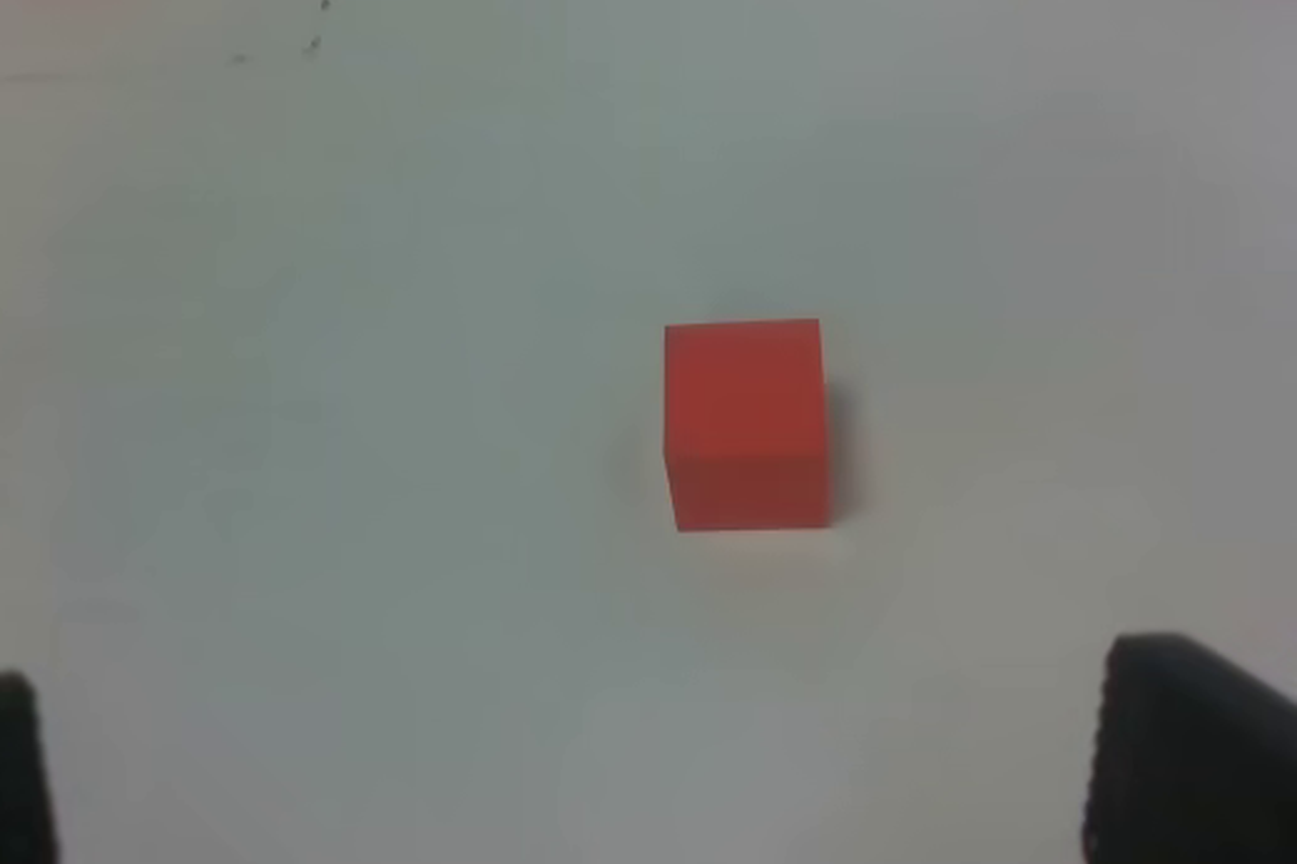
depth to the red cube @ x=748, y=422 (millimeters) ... 373
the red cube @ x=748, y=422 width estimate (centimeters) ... 4
